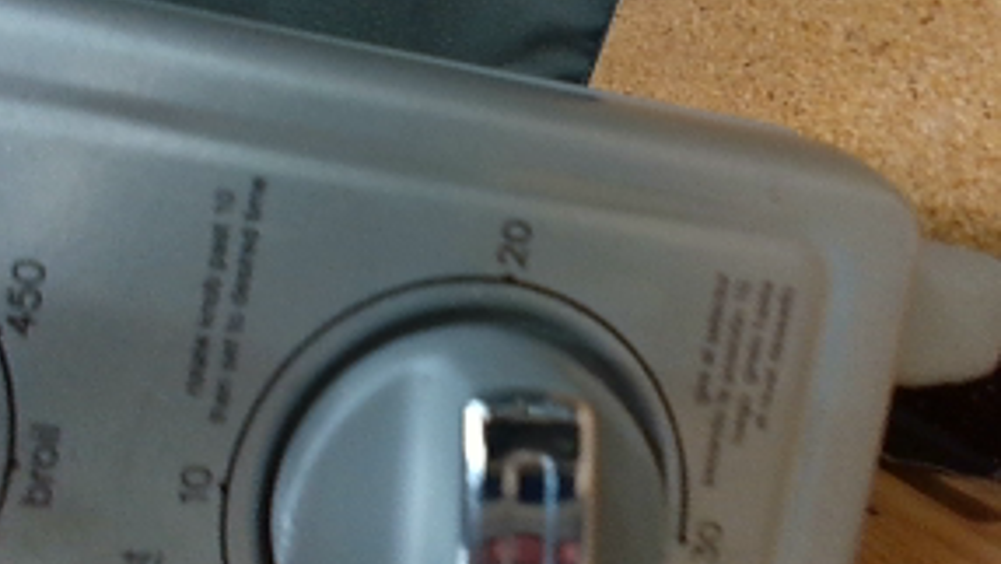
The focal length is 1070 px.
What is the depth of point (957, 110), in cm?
20.5
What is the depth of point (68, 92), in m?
0.089
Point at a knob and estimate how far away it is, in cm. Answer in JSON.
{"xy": [470, 481], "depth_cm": 8.0}
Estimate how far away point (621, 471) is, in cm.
9.6
